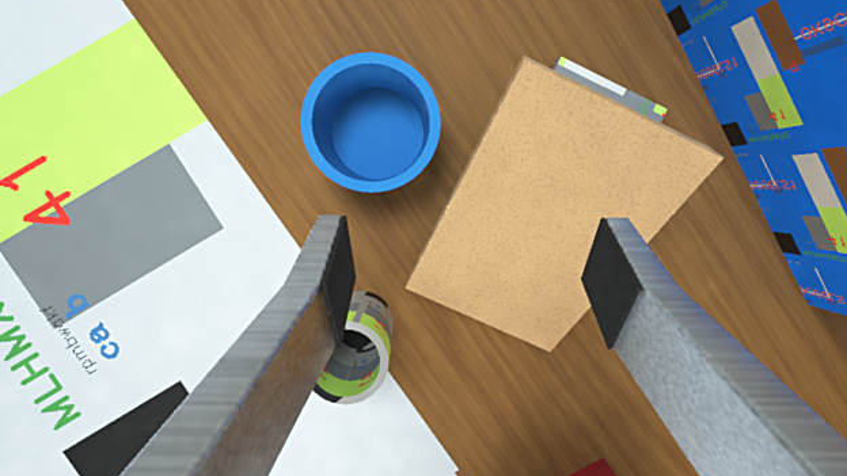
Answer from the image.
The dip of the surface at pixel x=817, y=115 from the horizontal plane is 90°.
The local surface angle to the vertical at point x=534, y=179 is 62°.
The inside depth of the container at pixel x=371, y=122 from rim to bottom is 34 mm.
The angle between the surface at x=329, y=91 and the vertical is 4°.
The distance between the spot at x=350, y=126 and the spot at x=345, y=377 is 129 mm.
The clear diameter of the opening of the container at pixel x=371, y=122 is 55 mm.
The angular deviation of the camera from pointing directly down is 7°.
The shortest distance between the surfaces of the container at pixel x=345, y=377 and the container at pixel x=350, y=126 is 57 mm.
